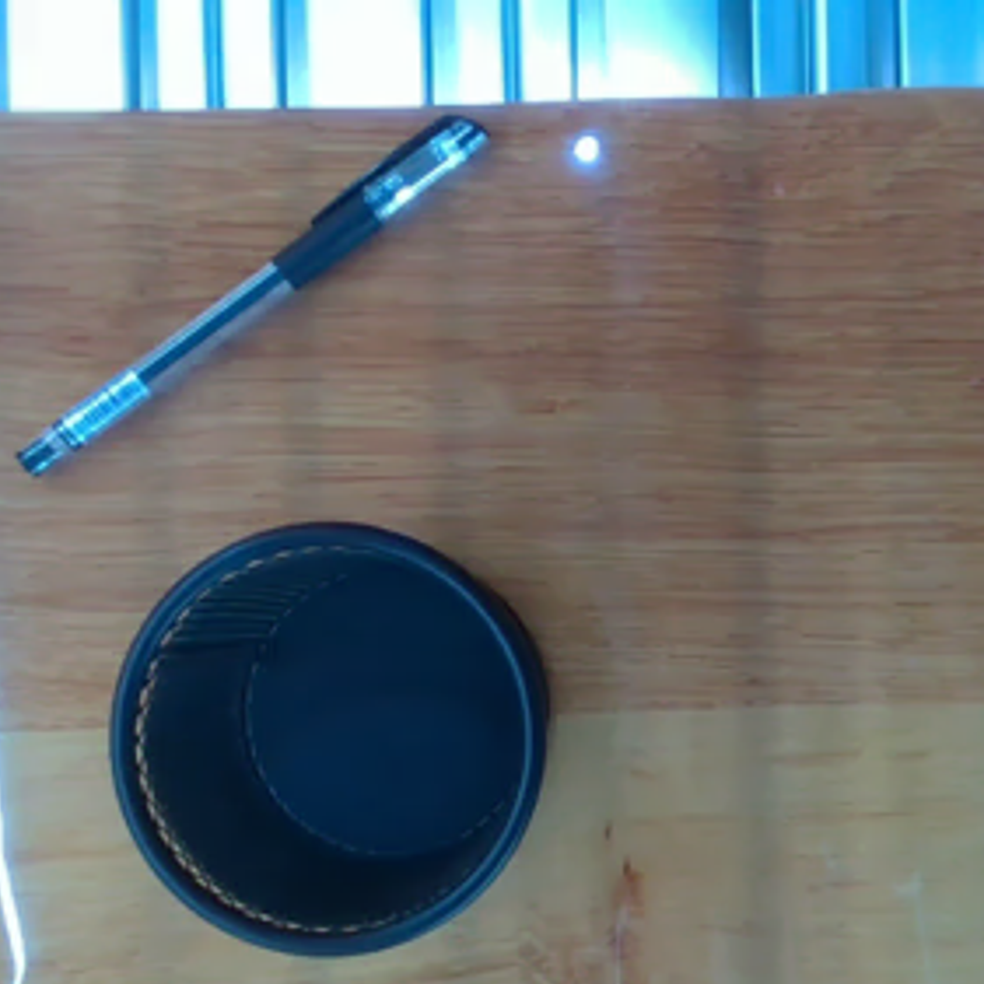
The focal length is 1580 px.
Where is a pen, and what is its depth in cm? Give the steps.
Position in the image: (442, 145)
Opposite edges: (30, 471), (473, 122)
Span in pixels = √((473 − 30)² + (471 − 122)²) = 564 px
True span ≈ 14.7 cm
Depth = focal length × true span / span in pixels = 1580 × 14.7 / 564 = 41.2 cm
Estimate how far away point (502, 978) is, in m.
0.419
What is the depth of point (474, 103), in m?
0.423
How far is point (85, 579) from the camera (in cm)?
41.9
